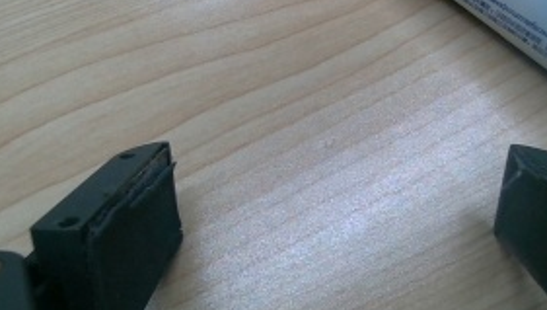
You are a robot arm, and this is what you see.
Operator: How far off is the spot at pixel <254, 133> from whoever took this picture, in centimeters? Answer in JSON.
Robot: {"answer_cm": 11.8}
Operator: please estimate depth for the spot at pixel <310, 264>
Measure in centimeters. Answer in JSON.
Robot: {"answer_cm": 10.1}
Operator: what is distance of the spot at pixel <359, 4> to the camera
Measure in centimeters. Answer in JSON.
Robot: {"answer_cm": 13.8}
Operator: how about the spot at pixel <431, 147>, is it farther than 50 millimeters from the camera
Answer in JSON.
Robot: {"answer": true}
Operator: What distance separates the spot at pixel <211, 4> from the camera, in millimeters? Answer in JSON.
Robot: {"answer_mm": 141}
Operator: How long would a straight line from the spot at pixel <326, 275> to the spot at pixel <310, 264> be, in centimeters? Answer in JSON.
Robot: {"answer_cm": 0.5}
